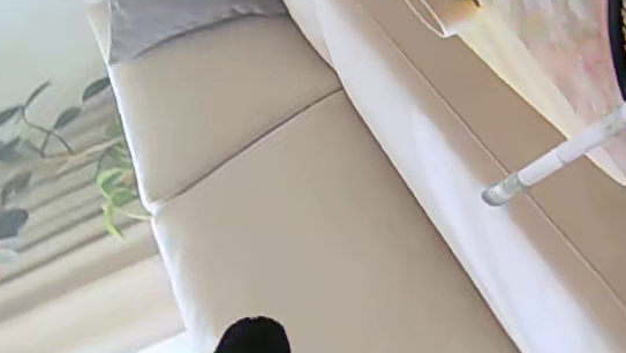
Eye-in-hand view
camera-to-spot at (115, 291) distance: 0.548 m
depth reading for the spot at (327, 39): 0.688 m
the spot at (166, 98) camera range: 0.678 m
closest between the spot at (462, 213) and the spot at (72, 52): the spot at (462, 213)
